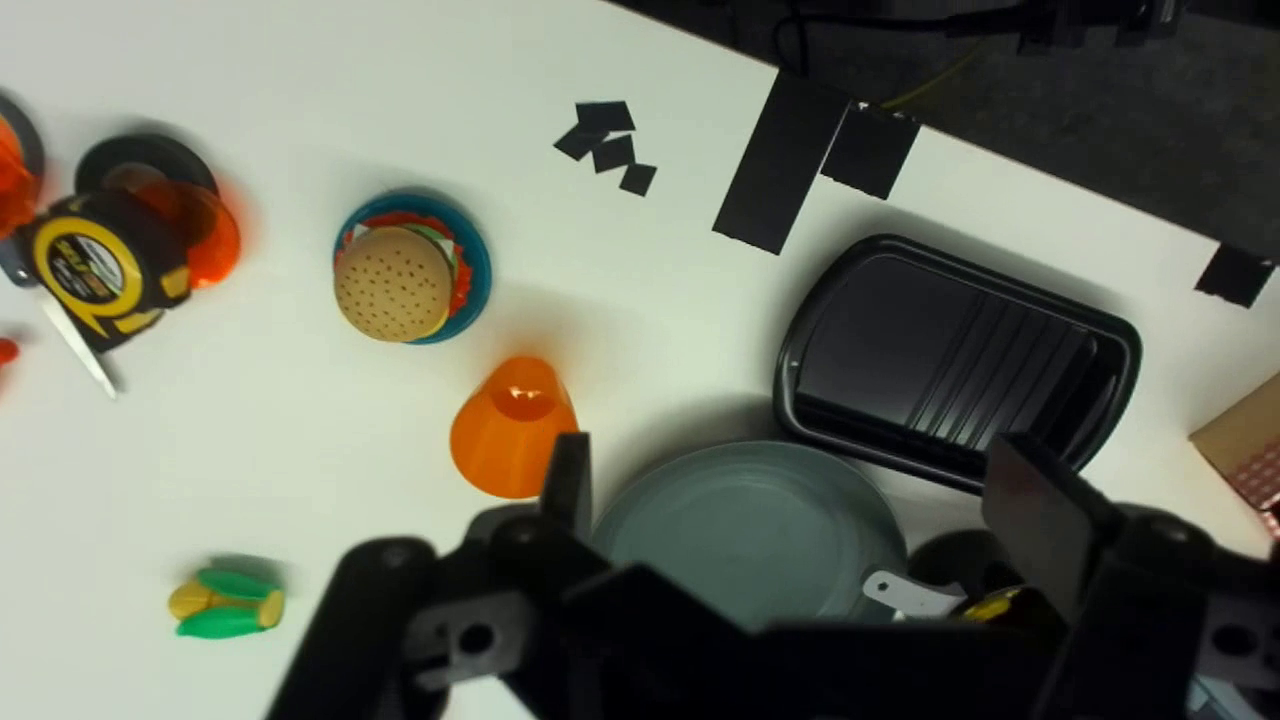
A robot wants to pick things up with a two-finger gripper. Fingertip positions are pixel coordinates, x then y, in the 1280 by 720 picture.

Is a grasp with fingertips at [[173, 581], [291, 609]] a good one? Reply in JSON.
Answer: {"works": true}

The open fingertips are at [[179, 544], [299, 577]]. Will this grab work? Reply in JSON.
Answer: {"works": false, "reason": "misses"}

